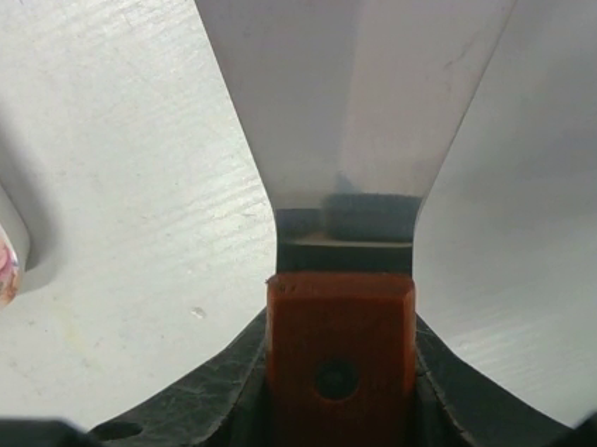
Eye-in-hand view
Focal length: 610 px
1. Compute the norm of the vector from the spot at (360, 299) to the spot at (421, 310). Use cm. No need to be exact.
10 centimeters.
2. Can you tell if the spot at (421, 310) is more than 10 centimeters away from the camera?
Yep.
3. How far does the camera sit from the spot at (298, 320), in cm? No need to be exact.
10 centimeters.
4. For the log: distance between the spot at (257, 351) and the spot at (469, 21), in cm? No need to be exact.
7 centimeters.
5. What margin of depth does the spot at (157, 317) have over the spot at (469, 21), in cm? No need to be exact.
12 centimeters.
6. Measure the straight-line distance from the spot at (157, 317) to the spot at (209, 255). Use cm. No need to be exact.
3 centimeters.
